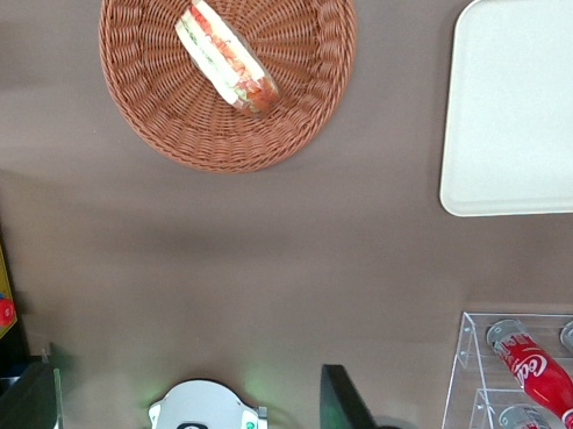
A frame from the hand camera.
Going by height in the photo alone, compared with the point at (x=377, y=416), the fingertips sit higher.
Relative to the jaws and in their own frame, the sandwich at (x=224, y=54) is 1 cm right, 18 cm up and 34 cm forward.
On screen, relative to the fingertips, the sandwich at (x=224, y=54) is higher.
